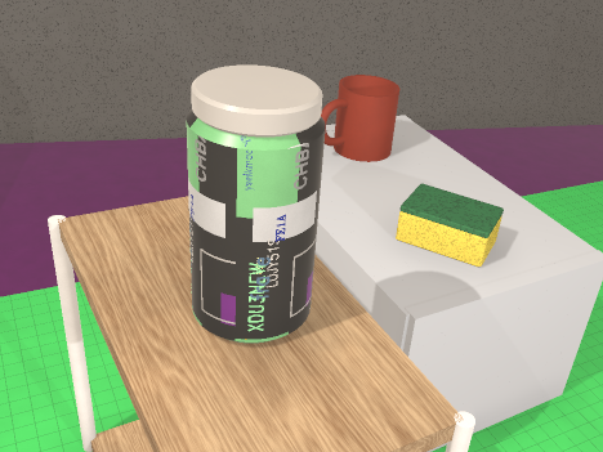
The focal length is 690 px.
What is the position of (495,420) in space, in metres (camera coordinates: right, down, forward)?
(0.203, 0.204, 0.705)

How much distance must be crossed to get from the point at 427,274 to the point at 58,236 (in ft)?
0.993

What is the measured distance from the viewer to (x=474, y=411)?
0.675 metres

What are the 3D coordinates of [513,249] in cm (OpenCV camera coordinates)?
(20.6, 2.3, 65.6)

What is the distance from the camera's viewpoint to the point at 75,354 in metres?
0.601

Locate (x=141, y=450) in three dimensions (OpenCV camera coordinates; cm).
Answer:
(-14.5, 20.5, 64.9)

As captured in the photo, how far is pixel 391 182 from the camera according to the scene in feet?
2.490

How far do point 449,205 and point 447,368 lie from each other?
5.98 inches

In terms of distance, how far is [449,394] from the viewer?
0.637m

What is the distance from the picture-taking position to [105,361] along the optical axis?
0.766 meters

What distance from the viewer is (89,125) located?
2838 mm

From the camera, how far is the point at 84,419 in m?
0.641

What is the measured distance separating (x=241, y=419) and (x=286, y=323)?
6.8 cm

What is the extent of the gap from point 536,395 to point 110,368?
17.93 inches

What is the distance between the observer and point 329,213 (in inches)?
27.31

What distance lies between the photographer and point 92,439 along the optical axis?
657 mm
